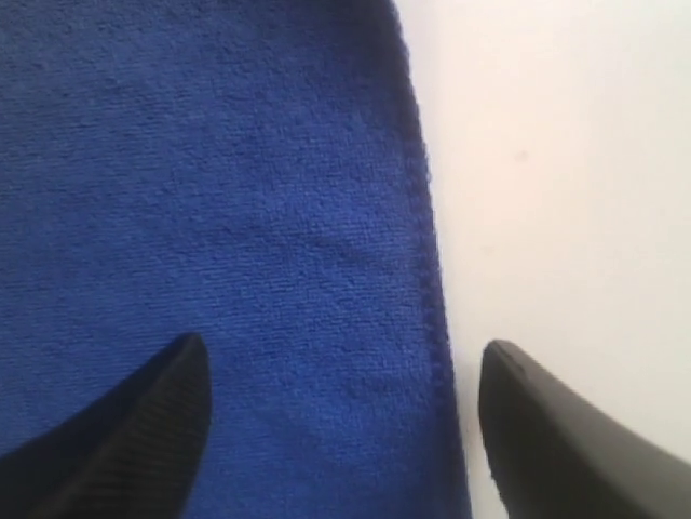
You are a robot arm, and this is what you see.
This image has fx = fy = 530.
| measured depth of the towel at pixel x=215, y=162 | 133 mm |
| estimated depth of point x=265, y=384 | 133 mm |
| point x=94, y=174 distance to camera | 134 mm |
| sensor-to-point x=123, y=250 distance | 135 mm |
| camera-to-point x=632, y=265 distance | 130 mm |
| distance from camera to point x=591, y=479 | 71 mm |
